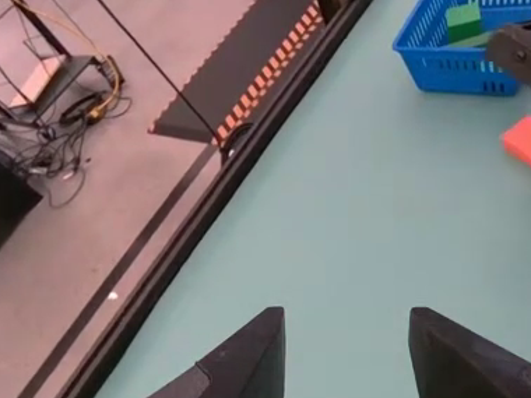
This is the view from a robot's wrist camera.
What is the green block at (463, 23)'s position relative to the fingertips, in the tool frame? No need to be exact.
Right by 133 mm, up by 111 mm, forward by 366 mm.
